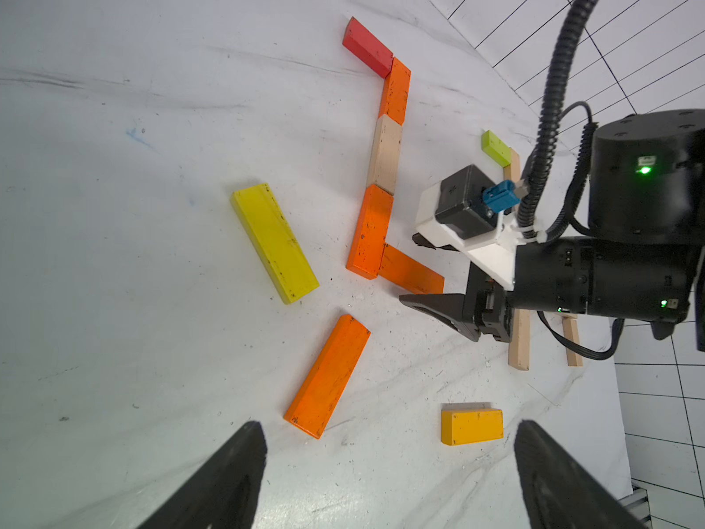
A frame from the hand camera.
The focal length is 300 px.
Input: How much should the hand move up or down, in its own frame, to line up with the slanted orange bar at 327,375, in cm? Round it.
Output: Down: 9 cm
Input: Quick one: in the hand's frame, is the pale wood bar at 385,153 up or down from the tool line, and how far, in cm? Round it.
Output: Up: 4 cm
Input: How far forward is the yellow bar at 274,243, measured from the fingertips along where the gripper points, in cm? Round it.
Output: 15 cm
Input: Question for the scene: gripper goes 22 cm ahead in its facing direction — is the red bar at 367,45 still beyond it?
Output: Yes
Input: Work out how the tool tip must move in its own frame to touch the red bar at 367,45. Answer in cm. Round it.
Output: Left: 2 cm, up: 14 cm, forward: 35 cm
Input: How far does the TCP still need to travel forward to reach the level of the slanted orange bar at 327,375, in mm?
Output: 110 mm
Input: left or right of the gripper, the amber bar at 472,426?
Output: Right
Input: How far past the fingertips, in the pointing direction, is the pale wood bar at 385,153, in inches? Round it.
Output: 11 in
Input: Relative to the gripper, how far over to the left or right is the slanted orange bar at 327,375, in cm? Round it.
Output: Left: 4 cm
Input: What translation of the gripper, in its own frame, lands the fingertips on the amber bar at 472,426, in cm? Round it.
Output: Right: 10 cm, down: 20 cm, forward: 15 cm
